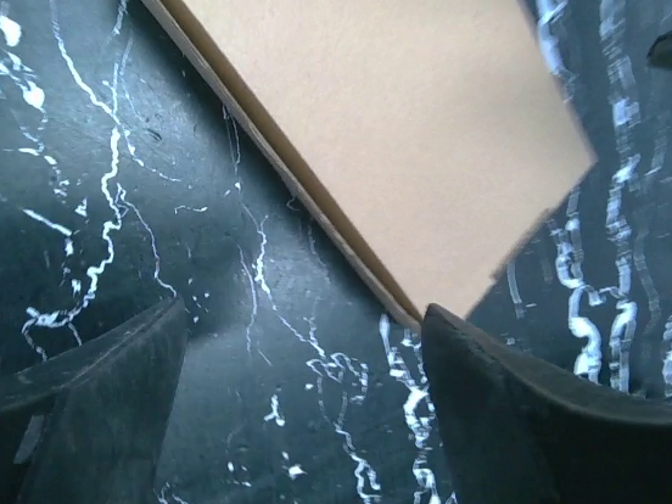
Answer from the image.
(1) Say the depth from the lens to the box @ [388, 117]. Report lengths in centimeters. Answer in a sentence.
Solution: The box @ [388, 117] sits about 19.4 cm away.
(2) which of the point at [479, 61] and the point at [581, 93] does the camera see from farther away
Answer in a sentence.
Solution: The point at [581, 93] sits farther back.
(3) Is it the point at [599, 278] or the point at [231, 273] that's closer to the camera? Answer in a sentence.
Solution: The point at [231, 273] is nearer.
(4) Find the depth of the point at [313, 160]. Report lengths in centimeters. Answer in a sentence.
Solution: That's 18.0 cm.
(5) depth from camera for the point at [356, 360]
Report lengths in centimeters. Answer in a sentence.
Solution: It's roughly 24.1 cm from the lens.
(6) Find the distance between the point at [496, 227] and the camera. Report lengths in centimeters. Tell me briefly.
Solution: About 22.9 cm.
